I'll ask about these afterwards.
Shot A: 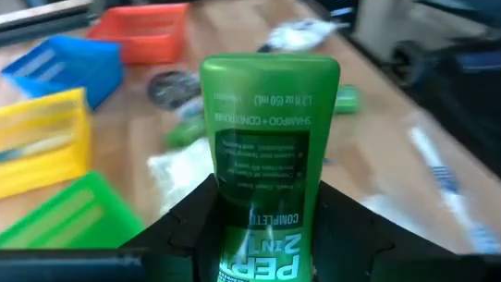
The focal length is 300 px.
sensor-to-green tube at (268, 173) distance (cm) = 7.9
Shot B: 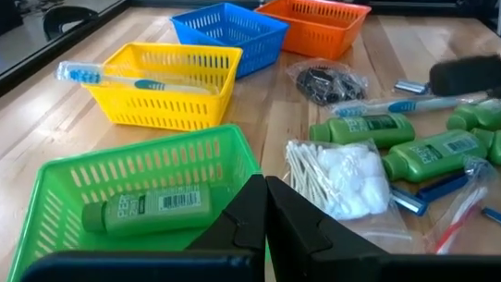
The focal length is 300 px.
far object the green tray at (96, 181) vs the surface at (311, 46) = surface at (311, 46)
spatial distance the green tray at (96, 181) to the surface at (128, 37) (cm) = 40.7
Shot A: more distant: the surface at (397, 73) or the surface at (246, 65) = surface at (397, 73)
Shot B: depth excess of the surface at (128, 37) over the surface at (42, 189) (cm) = 35.1
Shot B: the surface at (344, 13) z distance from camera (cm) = 50.2
